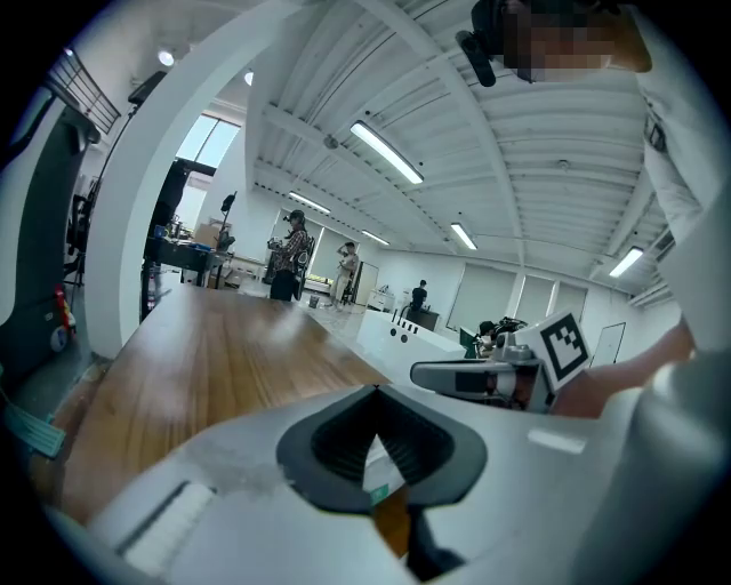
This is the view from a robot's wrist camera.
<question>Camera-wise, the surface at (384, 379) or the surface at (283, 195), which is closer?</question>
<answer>the surface at (384, 379)</answer>
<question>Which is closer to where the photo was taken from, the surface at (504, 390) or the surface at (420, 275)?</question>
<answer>Pretty sure it's the surface at (504, 390).</answer>
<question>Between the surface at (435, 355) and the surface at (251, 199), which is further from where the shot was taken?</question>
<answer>The surface at (251, 199) lies farther out.</answer>
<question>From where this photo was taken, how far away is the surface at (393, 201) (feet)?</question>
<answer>Approximately 11.3 feet.</answer>
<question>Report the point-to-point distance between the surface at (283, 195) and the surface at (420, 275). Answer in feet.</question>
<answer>They're about 16.0 feet apart.</answer>
